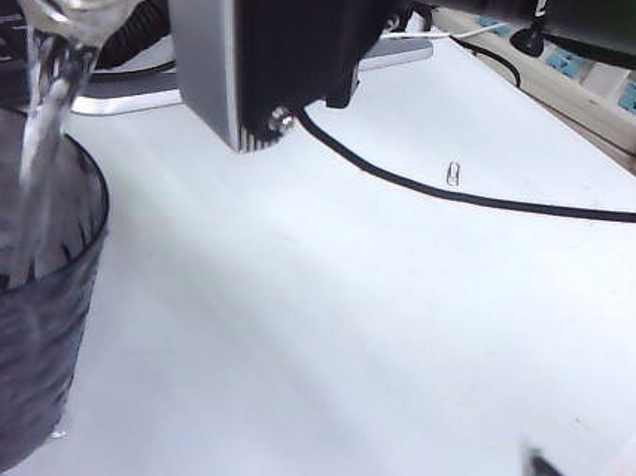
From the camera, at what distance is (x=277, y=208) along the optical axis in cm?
35.7

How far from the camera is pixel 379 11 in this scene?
7.56 inches

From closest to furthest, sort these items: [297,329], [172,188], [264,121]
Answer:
1. [264,121]
2. [297,329]
3. [172,188]

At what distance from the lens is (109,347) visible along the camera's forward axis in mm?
270

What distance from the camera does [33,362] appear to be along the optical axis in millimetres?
192

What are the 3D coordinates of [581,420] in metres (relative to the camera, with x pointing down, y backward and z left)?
(0.087, -0.325, -0.126)

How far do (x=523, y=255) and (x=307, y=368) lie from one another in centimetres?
17.2

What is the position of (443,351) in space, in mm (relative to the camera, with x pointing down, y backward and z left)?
(55, -326, -60)

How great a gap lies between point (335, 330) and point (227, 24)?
0.619ft

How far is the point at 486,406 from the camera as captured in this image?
0.311m

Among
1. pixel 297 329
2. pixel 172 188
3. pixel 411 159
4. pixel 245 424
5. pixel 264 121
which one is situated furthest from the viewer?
pixel 411 159

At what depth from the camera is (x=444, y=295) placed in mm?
355

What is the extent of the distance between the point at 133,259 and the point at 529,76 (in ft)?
1.676

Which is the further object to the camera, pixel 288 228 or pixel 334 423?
pixel 288 228

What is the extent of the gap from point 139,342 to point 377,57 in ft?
0.995

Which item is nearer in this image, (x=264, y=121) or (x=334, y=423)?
(x=264, y=121)

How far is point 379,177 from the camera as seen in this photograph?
1.333ft

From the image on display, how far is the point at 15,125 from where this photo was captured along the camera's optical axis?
204 millimetres

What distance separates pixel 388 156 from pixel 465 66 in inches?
6.85

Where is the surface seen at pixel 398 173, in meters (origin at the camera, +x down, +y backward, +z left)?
(-0.040, -0.416, -0.050)

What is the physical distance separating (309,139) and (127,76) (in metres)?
0.111

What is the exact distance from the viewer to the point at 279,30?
0.512ft

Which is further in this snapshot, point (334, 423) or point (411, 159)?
point (411, 159)
